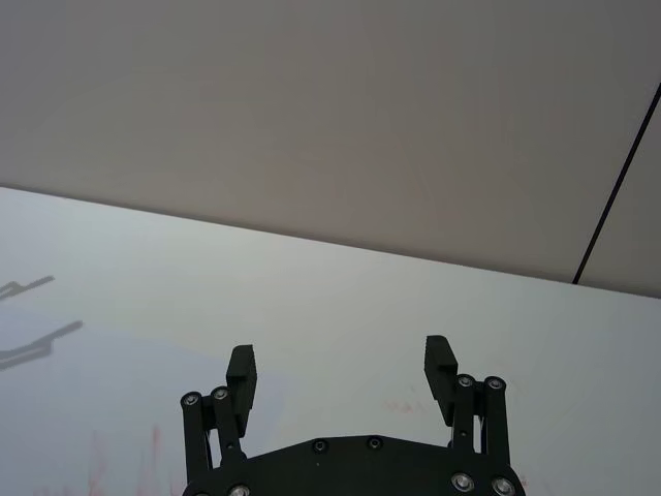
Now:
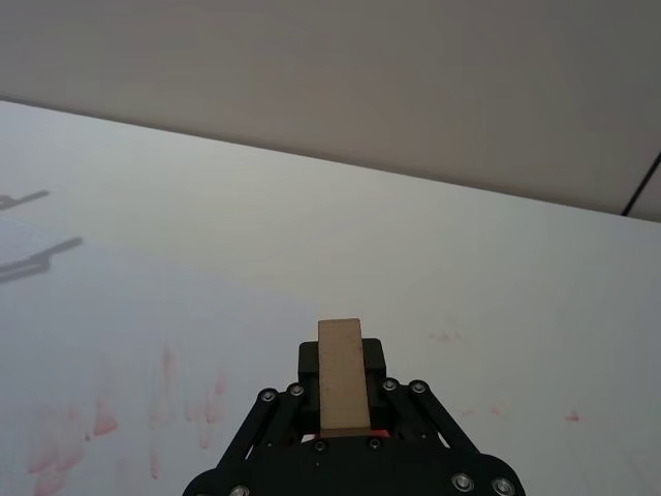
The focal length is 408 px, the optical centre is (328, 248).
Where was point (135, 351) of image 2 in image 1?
[127, 431]
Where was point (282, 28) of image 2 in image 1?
[262, 131]
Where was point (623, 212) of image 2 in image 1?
[573, 280]
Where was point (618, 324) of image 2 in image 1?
[566, 390]
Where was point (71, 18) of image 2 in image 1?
[81, 124]
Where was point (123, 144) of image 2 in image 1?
[122, 229]
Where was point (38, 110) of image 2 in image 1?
[46, 198]
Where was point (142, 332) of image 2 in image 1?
[133, 412]
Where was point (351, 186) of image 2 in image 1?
[327, 264]
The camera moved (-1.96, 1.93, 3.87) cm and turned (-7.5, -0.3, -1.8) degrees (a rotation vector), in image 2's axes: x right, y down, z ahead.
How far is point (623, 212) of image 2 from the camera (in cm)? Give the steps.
Same point in image 1: (573, 280)
Lens distortion: small
Corrected for the turn = (573, 280) rotated by (7.5, 0.3, 1.8) degrees = (575, 234)
Disparity in x = 575 - 623 = -48 px
Pixels from centre = 575 - 328 = 247 px
Depth = (focal length × move right - pixels from centre × move ahead) / disparity = (408 × (-1.96) - 247 × 3.87) / (-48) = (-799.68 - 955.89) / (-48) = -1755.57 / (-48) = 36.6 cm
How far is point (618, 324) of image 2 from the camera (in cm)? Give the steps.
Same point in image 1: (566, 390)
Lens distortion: small
Corrected for the turn = (566, 390) rotated by (7.5, 0.3, 1.8) degrees = (556, 340)
Disparity in x = 556 - 618 = -62 px
Pixels from centre = 556 - 328 = 228 px
Depth = (focal length × move right - pixels from centre × move ahead) / disparity = (408 × (-1.96) - 228 × 3.87) / (-62) = (-799.68 - 882.36) / (-62) = -1682.04 / (-62) = 27.1 cm
